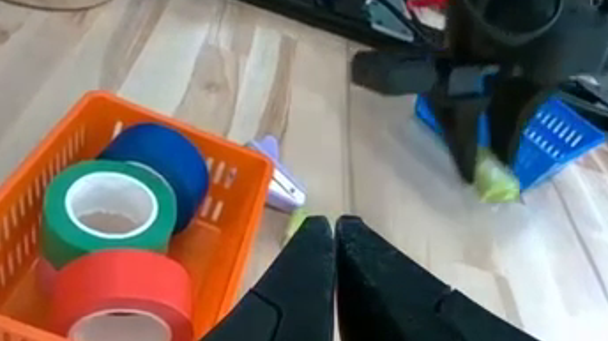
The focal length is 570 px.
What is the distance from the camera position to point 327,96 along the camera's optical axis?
1.704 feet

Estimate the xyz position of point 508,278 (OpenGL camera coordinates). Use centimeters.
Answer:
(14.6, -7.7, -41.7)

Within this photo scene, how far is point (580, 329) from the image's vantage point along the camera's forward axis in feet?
1.328

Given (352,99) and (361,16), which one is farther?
(361,16)

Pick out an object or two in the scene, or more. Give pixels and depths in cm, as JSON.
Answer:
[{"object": "blue roll", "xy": [158, 163], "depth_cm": 29.6}]

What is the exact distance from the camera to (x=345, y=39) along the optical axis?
62.3 centimetres

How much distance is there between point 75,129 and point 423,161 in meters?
0.294

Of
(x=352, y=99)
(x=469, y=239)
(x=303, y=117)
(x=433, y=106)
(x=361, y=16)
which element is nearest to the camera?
(x=433, y=106)

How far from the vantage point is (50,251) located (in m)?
0.254

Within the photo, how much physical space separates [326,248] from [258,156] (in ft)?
0.774

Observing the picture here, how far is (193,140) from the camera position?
32.3cm

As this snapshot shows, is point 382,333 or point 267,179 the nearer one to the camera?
point 382,333

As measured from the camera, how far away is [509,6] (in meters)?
0.326

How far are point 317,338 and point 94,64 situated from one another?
16.25 inches

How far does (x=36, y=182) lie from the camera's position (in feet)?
0.888

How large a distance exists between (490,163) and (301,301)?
352 mm

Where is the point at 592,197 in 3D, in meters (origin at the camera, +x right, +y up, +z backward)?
(0.276, -0.025, -0.555)

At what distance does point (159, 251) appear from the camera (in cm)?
26.9
